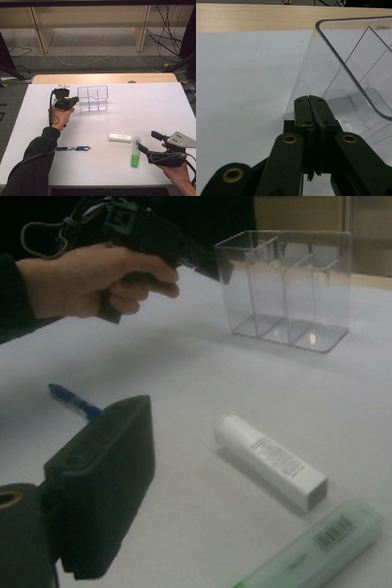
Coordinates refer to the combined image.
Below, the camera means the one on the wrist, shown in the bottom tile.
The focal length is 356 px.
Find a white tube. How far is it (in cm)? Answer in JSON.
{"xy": [271, 461], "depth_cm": 22.5}
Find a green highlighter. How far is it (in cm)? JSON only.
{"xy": [317, 548], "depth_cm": 17.9}
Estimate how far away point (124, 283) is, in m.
0.35
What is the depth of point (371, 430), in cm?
26.4
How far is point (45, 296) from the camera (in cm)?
33.1
